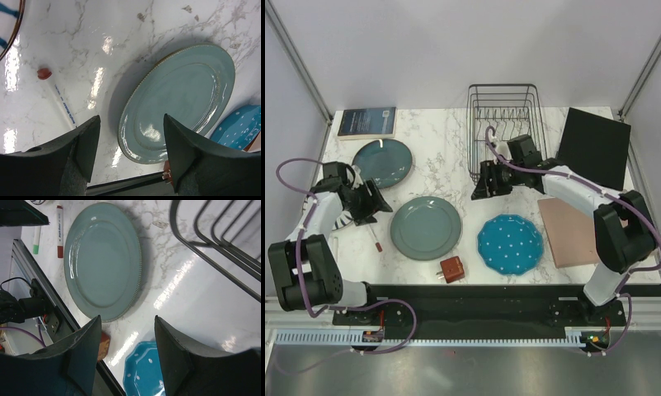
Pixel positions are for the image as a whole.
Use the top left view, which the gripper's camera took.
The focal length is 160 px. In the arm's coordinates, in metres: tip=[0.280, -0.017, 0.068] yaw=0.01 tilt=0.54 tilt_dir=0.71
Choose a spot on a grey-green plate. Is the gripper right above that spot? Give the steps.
Grey-green plate: at (179, 102)
Spot straight below the gripper: (109, 89)
Error right in the image ≈ 0.119 m
Error up in the image ≈ -0.052 m
Image right, in the arm's axes = (cos(yaw), sin(yaw)) = (cos(0.01), sin(0.01)) = (1.000, 0.010)
Image up, in the arm's axes = (-sin(yaw), cos(yaw)) = (-0.010, 1.000)
Move = error right × image right + error up × image up = 0.119 × (1.000, 0.010) + (-0.052) × (-0.010, 1.000) = (0.120, -0.051) m
Target = tip + move = (0.280, -0.017) + (0.120, -0.051) = (0.400, -0.068) m
Length of the move = √(0.120² + (-0.051)²) = 0.130 m
Lined up (within 0.02 m)? 0.130 ≥ 0.02, so no
